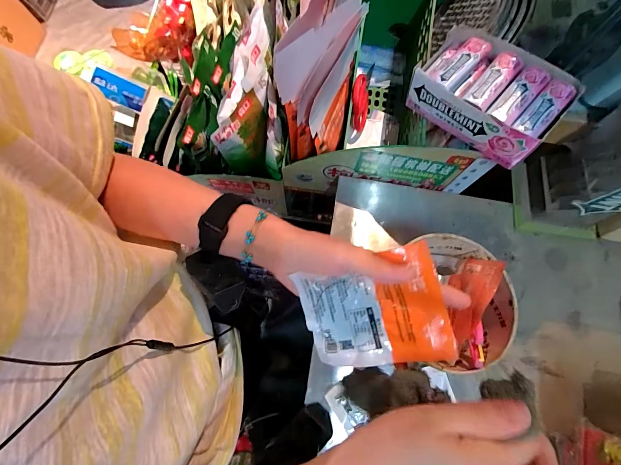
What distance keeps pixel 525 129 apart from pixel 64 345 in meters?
0.44

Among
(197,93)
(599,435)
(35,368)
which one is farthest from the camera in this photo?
(197,93)

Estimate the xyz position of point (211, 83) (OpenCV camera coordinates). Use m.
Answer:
(-0.189, -0.284, 0.611)

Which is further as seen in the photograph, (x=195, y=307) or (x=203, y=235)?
(x=195, y=307)

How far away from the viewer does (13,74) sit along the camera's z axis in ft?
0.67

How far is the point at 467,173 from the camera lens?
46.9 cm

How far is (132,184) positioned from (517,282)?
21.21 inches

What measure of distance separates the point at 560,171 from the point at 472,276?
290 millimetres

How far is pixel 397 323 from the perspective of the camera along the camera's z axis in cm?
25.9

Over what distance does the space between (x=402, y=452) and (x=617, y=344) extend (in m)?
0.49

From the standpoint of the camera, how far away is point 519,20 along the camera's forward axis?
1.414 ft

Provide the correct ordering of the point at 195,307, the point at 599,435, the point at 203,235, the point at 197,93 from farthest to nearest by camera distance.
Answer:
the point at 197,93
the point at 599,435
the point at 195,307
the point at 203,235

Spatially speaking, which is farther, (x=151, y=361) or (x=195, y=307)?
(x=195, y=307)

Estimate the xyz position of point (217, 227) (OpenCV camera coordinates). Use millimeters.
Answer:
(-83, -5, 287)

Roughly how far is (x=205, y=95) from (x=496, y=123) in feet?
1.61

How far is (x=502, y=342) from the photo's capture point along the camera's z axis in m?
0.38

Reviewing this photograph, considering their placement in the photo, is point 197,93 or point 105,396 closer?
point 105,396

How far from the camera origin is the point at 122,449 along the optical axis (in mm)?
196

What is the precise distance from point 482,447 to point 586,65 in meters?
0.44

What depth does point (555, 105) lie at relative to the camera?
0.36 metres

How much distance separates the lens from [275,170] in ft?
1.92

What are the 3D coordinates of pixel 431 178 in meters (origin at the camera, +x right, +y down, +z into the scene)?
(0.190, -0.084, 0.505)

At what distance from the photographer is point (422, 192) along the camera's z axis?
53.5 centimetres
